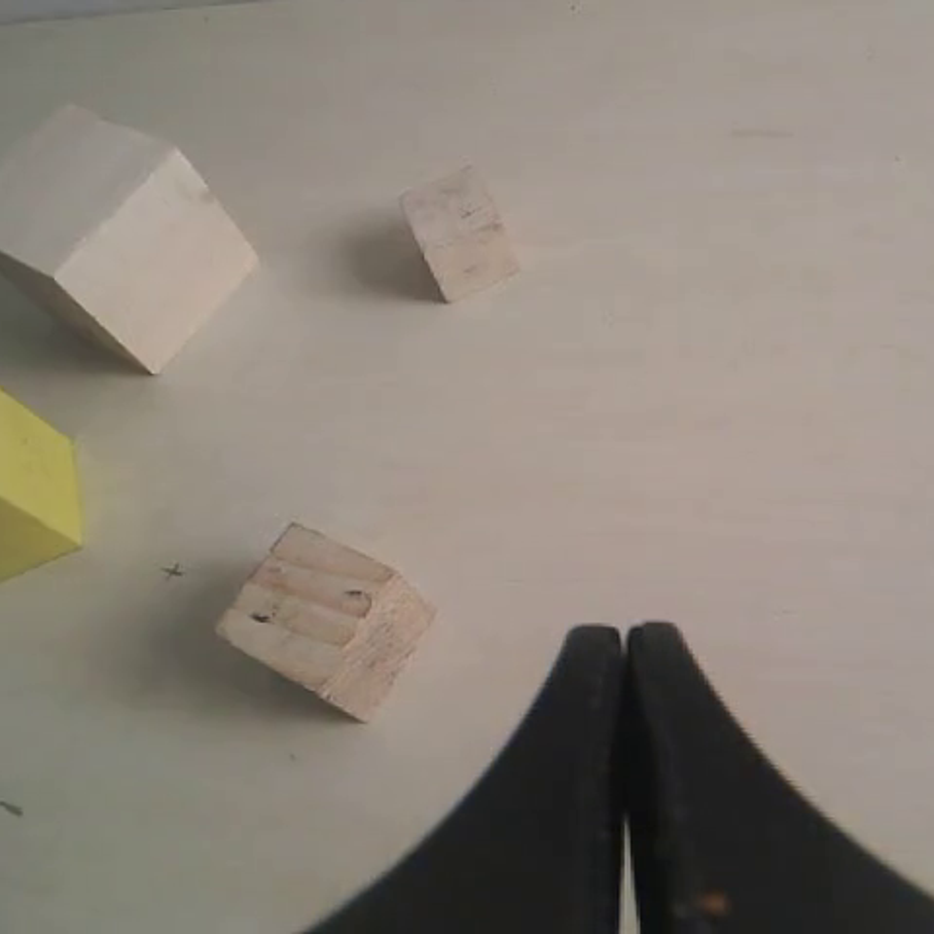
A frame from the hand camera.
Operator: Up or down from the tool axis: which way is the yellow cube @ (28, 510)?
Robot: down
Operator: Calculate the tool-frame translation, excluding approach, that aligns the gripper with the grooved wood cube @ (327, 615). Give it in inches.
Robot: left by 4.0 and down by 4.3
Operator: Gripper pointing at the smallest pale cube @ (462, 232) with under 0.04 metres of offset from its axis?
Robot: no
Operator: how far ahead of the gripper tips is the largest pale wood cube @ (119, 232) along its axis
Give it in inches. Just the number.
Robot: 13.2
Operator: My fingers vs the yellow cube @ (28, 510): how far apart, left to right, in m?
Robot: left by 0.242
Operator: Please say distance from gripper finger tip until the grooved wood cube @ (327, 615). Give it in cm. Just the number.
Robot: 25.2
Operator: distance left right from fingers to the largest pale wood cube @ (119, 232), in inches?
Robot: left by 8.5
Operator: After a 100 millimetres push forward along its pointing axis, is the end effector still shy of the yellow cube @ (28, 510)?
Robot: yes
